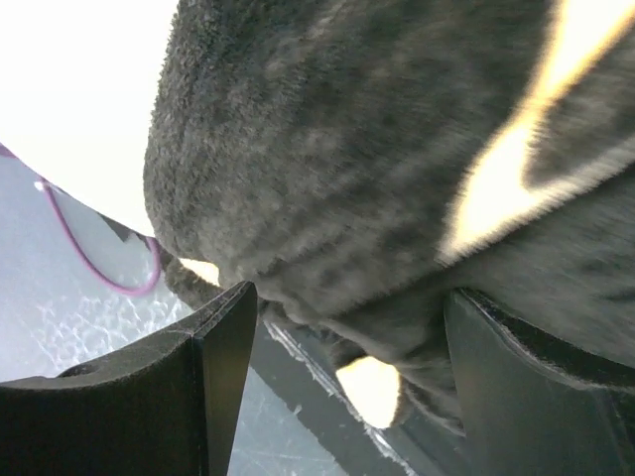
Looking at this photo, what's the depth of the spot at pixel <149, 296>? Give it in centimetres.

44.8 cm

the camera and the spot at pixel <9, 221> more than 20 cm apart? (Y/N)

Y

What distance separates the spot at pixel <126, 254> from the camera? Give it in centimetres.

45.5 cm

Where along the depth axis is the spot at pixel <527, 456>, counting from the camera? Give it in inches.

2.9 in

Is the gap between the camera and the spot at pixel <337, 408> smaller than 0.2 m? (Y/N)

N

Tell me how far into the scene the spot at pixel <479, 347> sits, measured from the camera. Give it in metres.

0.103 m

